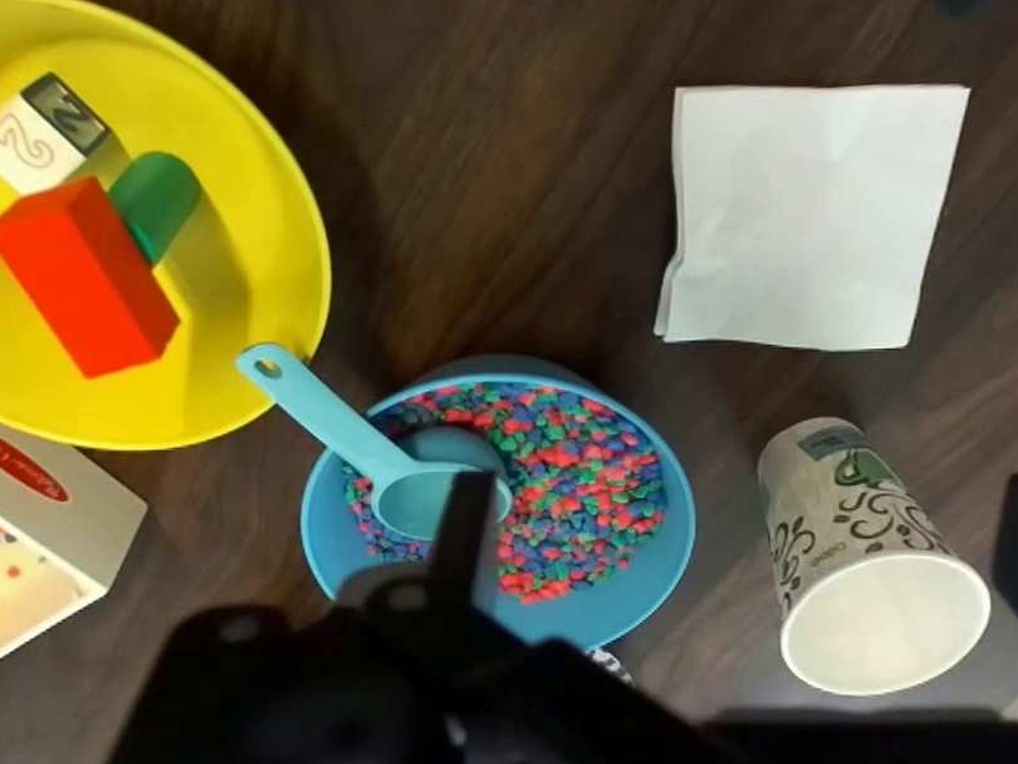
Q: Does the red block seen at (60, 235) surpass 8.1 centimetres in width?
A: No.
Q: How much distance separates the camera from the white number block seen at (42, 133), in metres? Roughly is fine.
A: 0.34 metres.
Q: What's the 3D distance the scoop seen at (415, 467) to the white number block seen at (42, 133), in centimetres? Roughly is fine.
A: 18 centimetres.
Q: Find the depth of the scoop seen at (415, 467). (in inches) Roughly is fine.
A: 15 inches.
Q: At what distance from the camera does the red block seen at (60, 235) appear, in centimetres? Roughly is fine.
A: 30 centimetres.
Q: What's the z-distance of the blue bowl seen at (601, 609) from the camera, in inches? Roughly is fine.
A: 18 inches.
